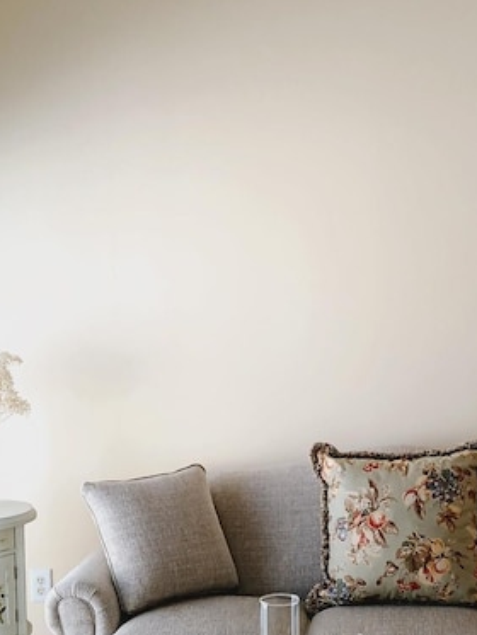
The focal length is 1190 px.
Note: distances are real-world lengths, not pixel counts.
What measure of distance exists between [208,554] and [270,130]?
1456mm

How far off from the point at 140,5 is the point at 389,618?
2219mm

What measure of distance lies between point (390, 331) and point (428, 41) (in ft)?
3.24

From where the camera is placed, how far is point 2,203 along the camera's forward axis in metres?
4.22

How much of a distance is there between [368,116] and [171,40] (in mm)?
727

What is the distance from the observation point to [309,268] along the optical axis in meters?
4.09

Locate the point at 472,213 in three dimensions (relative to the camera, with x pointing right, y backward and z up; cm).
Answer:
(80, -402, 35)

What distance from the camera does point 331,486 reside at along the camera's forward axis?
3.70 meters

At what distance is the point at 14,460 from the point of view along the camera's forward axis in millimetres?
4224

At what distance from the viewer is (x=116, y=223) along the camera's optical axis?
4167 millimetres

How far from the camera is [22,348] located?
4.22 m

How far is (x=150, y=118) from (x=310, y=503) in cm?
143

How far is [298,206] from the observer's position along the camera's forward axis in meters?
4.09

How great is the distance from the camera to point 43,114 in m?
4.20

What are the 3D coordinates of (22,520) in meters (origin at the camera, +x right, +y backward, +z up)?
(-0.67, -3.74, -0.63)

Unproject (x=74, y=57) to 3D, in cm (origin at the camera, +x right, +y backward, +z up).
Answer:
(-56, -418, 89)

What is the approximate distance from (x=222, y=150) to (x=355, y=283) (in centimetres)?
64

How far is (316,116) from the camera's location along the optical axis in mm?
4085
